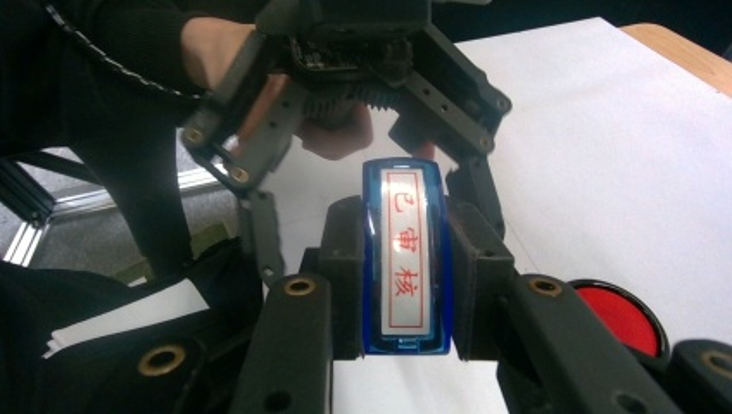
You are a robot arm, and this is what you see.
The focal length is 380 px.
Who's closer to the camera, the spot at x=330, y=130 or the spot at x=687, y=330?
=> the spot at x=330, y=130
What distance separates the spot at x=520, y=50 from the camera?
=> 479 millimeters
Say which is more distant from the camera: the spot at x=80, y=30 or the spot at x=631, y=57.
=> the spot at x=631, y=57
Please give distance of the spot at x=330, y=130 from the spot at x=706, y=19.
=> 1445 millimeters
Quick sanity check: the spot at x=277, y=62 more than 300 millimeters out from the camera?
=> no
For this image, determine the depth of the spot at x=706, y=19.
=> 1097 millimeters
